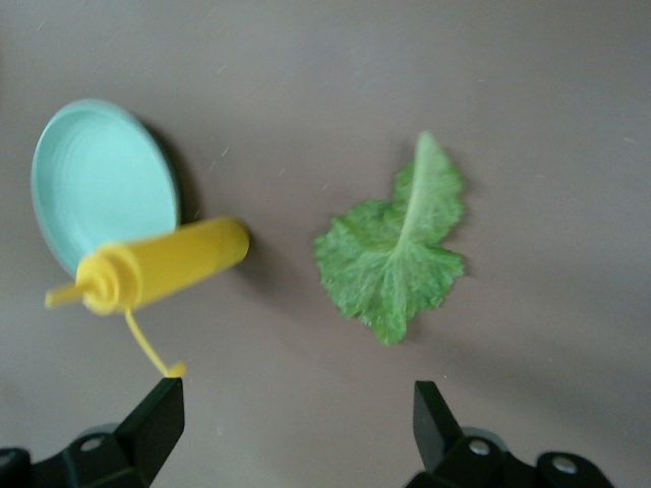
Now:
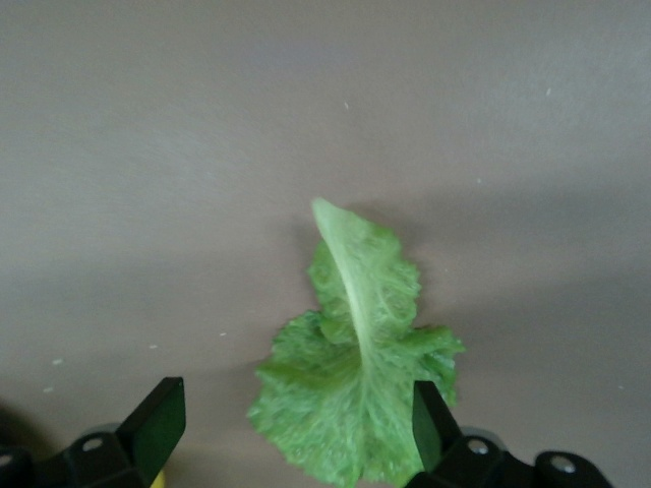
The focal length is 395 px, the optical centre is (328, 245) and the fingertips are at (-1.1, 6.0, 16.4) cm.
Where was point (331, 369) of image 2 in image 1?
[377, 241]
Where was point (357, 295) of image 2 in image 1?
[416, 201]
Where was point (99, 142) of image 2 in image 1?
[315, 28]
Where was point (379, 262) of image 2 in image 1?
[441, 190]
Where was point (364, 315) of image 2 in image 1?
[413, 217]
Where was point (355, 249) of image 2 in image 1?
[430, 174]
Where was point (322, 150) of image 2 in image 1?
[448, 102]
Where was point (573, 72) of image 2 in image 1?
out of view
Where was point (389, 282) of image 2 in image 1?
[439, 206]
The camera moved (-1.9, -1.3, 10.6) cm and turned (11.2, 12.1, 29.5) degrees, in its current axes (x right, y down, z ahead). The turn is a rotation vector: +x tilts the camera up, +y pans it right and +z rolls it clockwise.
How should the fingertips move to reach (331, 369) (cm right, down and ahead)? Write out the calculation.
Same point in image 1: (377, 241)
Lens distortion: small
With the camera's turn undone = (377, 241) rotated by (-11.2, -12.1, -29.5) degrees = (308, 313)
Parallax in y = 313 - 369 = -56 px
Pixels from centre = 313 - 245 = 68 px
Depth = (focal length × move down - pixels from centre × move ahead) / parallax = (395 × (-1.3) - 68 × 10.6) / (-56) = (-513.5 - 720.8) / (-56) = -1234.3 / (-56) = 22.0 cm
Right of the camera = (x - centre x) × depth / focal length = (331 - 328) × 22.0 / 395 = 0.2 cm
Down from the camera = (y - centre y) × depth / focal length = (369 - 245) × 22.0 / 395 = 6.9 cm
Offset = (right, down, depth) - fingertips = (0.2, 6.9, 22.0) - (-1.1, 6.0, 16.4) = (1.3, 0.9, 5.6) cm
If I closed now, would that point be between the fingertips? no
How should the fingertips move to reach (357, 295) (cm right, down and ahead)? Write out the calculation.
Same point in image 1: (416, 201)
Lens distortion: small
With the camera's turn undone = (416, 201) rotated by (-11.2, -12.1, -29.5) degrees = (321, 260)
Parallax in x = 321 - 357 = -36 px
Pixels from centre = 321 - 328 = -7 px
Depth = (focal length × move right - pixels from centre × move ahead) / parallax = (395 × (-1.9) - (-7) × 10.6) / (-36) = (-750.5 - (-74.2)) / (-36) = -676.3 / (-36) = 18.8 cm
Right of the camera = (x - centre x) × depth / focal length = (357 - 328) × 18.8 / 395 = 1.4 cm
Down from the camera = (y - centre y) × depth / focal length = (295 - 245) × 18.8 / 395 = 2.4 cm
Offset = (right, down, depth) - fingertips = (1.4, 2.4, 18.8) - (-1.1, 6.0, 16.4) = (2.5, -3.6, 2.4) cm
If I closed now, would that point be between the fingertips? no
